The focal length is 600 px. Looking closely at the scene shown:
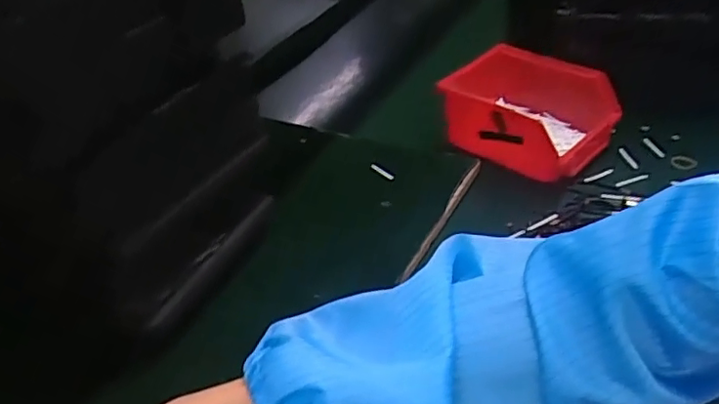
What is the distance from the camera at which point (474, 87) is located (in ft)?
2.056

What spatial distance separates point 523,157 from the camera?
21.62 inches

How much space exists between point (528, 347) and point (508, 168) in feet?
1.011

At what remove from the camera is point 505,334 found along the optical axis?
299 millimetres

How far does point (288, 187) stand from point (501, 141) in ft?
0.672

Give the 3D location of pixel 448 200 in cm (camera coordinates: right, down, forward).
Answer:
(8.2, -0.1, 54.9)

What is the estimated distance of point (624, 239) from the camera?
10.81 inches

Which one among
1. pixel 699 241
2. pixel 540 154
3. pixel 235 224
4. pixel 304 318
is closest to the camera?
pixel 699 241

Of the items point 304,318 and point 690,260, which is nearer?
point 690,260

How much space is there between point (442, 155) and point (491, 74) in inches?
4.35

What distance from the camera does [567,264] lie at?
0.292 meters

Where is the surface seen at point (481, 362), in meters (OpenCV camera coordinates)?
(0.061, 0.080, 0.299)

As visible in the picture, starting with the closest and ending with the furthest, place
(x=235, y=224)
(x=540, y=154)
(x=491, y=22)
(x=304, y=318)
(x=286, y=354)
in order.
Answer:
1. (x=286, y=354)
2. (x=304, y=318)
3. (x=235, y=224)
4. (x=540, y=154)
5. (x=491, y=22)

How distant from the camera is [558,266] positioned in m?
0.296

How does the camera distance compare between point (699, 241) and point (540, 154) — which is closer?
point (699, 241)

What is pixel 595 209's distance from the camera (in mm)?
523

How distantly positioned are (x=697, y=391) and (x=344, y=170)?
35.3 centimetres

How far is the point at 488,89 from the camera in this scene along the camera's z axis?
63.2 centimetres

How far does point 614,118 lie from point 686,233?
1.087ft

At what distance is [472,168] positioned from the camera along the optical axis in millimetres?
562

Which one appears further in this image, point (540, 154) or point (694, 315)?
point (540, 154)

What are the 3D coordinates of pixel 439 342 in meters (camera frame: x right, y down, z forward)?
(0.039, 0.068, 0.291)

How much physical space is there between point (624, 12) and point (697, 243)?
363 mm
